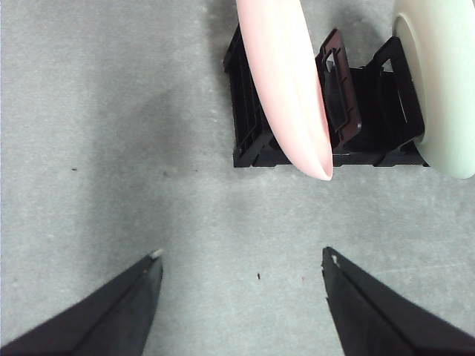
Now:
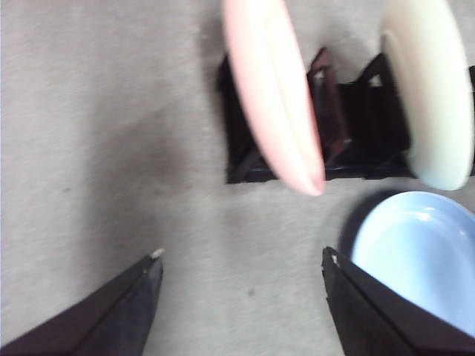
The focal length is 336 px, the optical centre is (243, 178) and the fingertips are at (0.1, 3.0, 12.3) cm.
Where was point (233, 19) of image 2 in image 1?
[245, 2]
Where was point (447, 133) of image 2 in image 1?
[463, 119]
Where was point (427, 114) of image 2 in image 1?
[441, 99]
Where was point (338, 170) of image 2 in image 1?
[349, 155]
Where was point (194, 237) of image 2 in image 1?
[200, 220]
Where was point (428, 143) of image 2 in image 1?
[442, 130]
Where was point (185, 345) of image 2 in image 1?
[192, 325]
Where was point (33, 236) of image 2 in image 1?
[39, 215]
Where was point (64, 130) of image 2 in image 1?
[70, 109]
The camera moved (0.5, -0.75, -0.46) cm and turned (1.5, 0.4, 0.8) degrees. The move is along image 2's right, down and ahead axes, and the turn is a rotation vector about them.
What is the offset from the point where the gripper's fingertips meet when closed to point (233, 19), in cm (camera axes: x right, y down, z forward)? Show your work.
Same point in image 1: (245, 2)
Lens distortion: small
With the camera's turn undone = (245, 2) rotated by (-1.5, -0.4, -0.8) degrees = (240, 13)
Disparity in x = 240 - 233 = 7 px, too small to triangulate
Depth ≈ 20.1 cm
Right of the camera = (x - centre x) * depth / focal length = (233 - 243) * 20.1 / 336 = -0.6 cm
Down from the camera = (y - centre y) * depth / focal length = (19 - 178) * 20.1 / 336 = -9.5 cm
From the fingertips = (right, down, depth) - fingertips = (-0.6, -9.5, 20.1) - (0.1, 3.0, 12.3) = (-0.7, -12.5, 7.8) cm
Between the fingers? no
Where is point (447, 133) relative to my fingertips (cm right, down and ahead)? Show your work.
Same point in image 1: (463, 119)
Lens distortion: small, but the parallax is too slight for a reliable depth
Depth ≈ 25.5 cm
Right of the camera = (x - centre x) * depth / focal length = (447 - 243) * 25.5 / 336 = 15.5 cm
Down from the camera = (y - centre y) * depth / focal length = (133 - 178) * 25.5 / 336 = -3.4 cm
From the fingertips = (right, down, depth) - fingertips = (15.5, -3.4, 25.5) - (0.1, 3.0, 12.3) = (15.4, -6.4, 13.2) cm
Between the fingers? no
